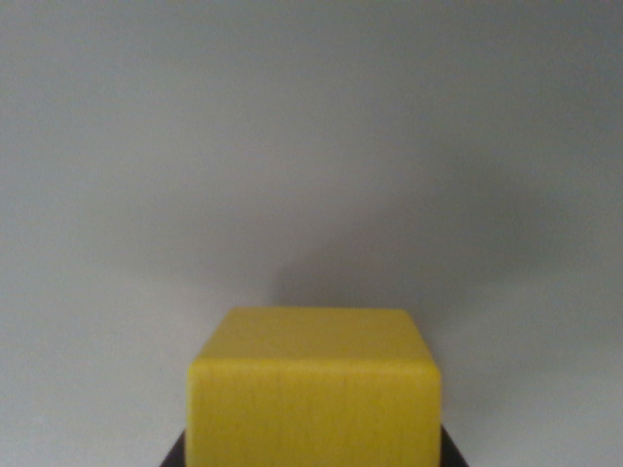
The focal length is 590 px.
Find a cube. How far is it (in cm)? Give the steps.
Position in the image: (293, 386)
Edges: (187, 387), (440, 387)
Apparent span = 440 - 187 = 253 px
Physical span ≈ 3.9 cm
Depth = focal length · physical span / apparent span = 590 · 3.9 / 253 = 9.1 cm
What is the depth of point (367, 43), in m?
0.14
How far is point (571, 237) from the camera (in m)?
0.14
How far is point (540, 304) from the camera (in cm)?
14.6
